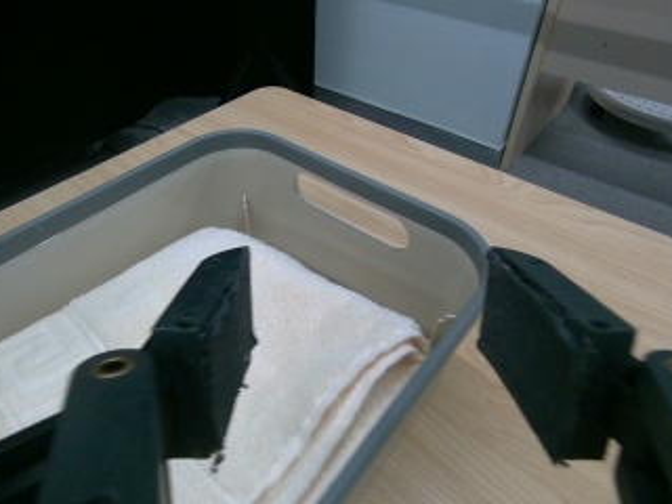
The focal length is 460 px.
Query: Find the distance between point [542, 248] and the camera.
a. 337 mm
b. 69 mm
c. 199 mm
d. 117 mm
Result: a
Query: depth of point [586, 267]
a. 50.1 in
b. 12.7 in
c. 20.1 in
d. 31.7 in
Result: b
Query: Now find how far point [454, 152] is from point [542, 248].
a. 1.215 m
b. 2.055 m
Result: a
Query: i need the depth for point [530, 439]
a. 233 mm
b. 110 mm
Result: a
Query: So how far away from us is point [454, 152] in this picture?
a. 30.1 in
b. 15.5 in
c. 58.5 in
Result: c
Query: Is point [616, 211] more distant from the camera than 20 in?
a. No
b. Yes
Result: b
